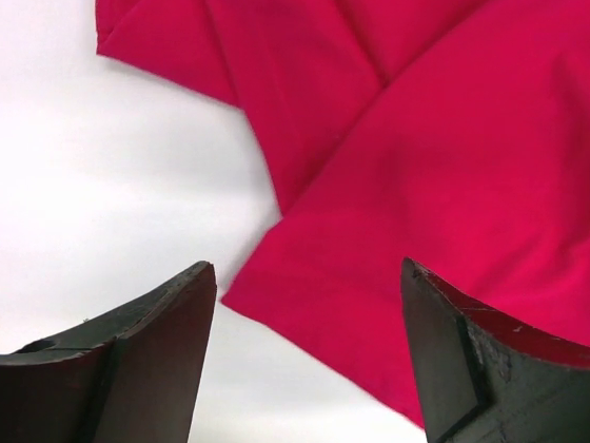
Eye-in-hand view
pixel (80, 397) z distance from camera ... 63 mm
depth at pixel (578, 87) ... 180 mm
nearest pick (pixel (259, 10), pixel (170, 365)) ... pixel (170, 365)
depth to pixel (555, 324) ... 212 mm
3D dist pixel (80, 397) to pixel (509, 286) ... 206 mm
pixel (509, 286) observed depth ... 210 mm
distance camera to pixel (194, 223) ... 229 mm
